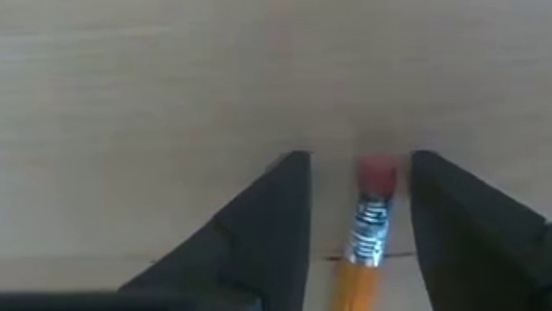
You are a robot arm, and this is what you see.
Prompt: Need to align with the pencil located at (361, 267): what's my horizontal and vertical correction? Use a full sentence. (Use missing if it's out of view.)
Response: To face the pencil located at (361, 267) head-on, the hand should translate 0.002 m left and 0.015 m down.

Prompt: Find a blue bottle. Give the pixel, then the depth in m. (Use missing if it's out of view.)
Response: missing

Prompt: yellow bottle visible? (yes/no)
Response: no

